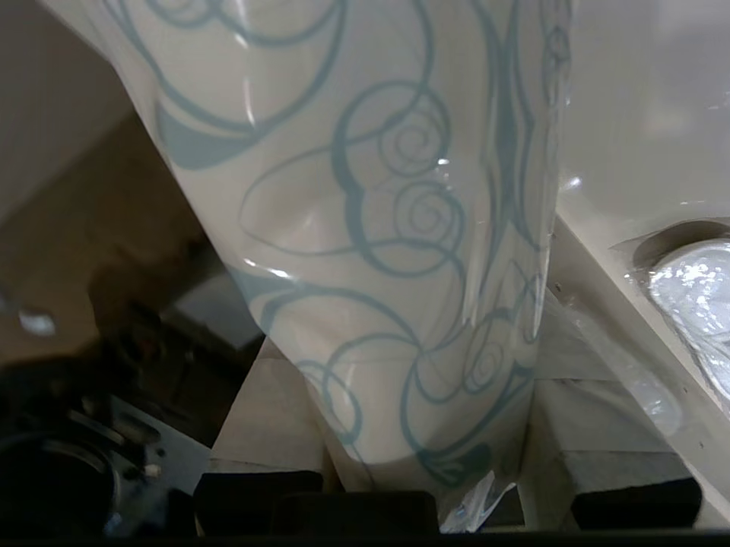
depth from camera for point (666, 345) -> About 55.3 cm
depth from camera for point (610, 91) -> About 38.8 cm
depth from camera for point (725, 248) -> About 42.6 cm
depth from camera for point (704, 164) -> About 41.3 cm
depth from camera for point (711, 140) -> About 39.9 cm
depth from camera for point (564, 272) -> About 48.9 cm
